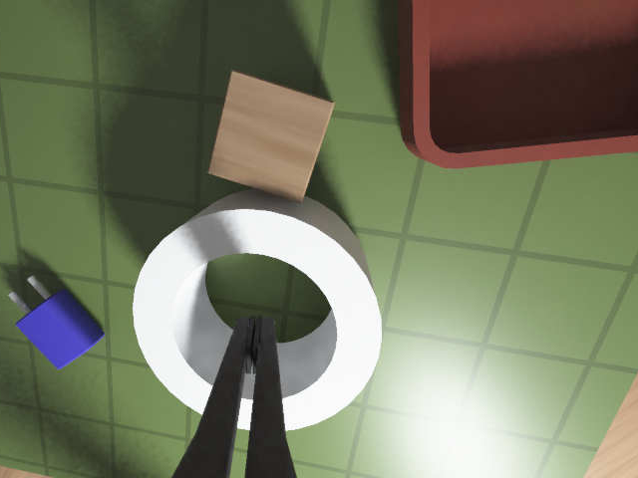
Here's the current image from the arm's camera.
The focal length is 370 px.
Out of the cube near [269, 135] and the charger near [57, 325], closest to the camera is the cube.
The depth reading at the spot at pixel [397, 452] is two hundred forty-two millimetres.
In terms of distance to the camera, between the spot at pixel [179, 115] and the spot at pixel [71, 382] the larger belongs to the spot at pixel [71, 382].
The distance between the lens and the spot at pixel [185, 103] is one hundred seventy-nine millimetres.
